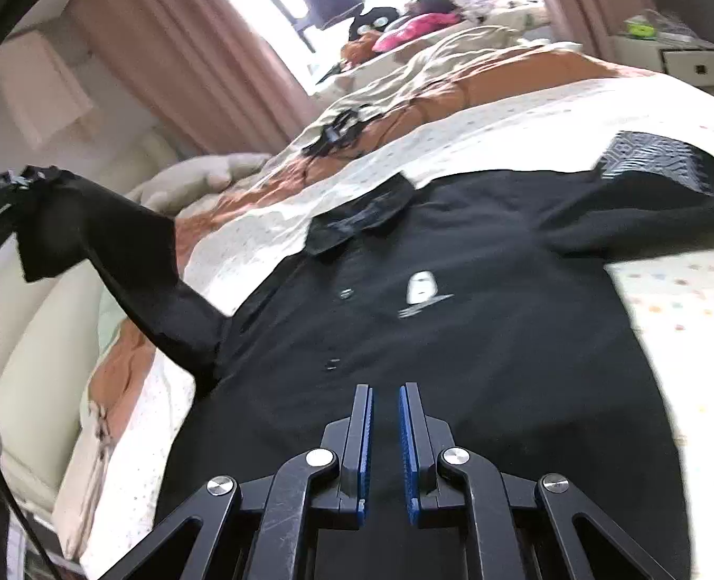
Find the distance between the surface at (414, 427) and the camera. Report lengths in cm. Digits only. 8.5
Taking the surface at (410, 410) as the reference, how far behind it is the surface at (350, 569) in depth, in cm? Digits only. 5.0
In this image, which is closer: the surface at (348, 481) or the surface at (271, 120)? surface at (348, 481)
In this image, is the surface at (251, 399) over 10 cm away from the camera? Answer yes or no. Yes
